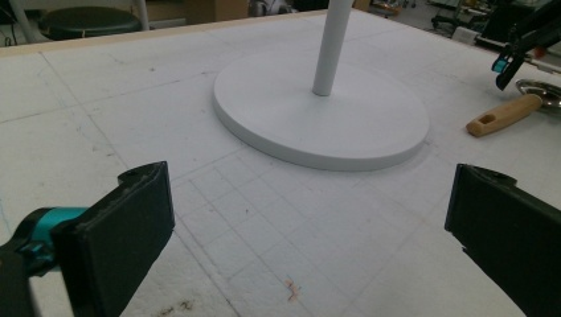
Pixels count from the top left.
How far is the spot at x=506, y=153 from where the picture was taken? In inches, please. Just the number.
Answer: 10.8
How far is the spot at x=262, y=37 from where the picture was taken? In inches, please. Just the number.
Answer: 18.6
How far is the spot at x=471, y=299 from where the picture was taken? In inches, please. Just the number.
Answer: 5.8
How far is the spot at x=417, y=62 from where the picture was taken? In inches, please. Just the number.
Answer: 18.5
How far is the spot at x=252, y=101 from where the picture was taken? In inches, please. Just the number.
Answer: 10.4
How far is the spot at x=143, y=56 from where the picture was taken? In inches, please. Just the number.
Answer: 13.9
